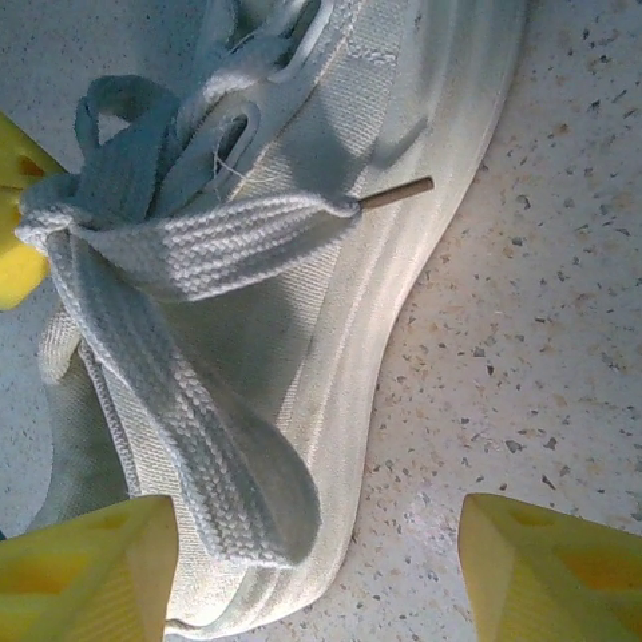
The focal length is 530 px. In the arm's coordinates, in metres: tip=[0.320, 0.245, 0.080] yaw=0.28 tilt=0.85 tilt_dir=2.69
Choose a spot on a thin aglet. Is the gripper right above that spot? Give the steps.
Thin aglet: at (395, 195)
Spot straight below the gripper: (479, 460)
Offset right in the image ≈ -0.001 m
Offset up in the image ≈ 0.066 m
Image right, in the arm's axes = (cos(yaw), sin(yaw)) = (cos(0.28), sin(0.28)) = (0.961, 0.276)
Image up, in the arm's axes = (-sin(yaw), cos(yaw)) = (-0.276, 0.961)
Move = offset right · image right + offset up · image up = -0.001 · (0.961, 0.276) + 0.066 · (-0.276, 0.961) = (-0.019, 0.063) m
Goal = tip + move = (0.320, 0.245) + (-0.019, 0.063) = (0.301, 0.308) m
Distance to move = √((-0.019)² + 0.063²) = 0.066 m
Lined up (within 0.02 m)? 0.066 ≥ 0.02, so no
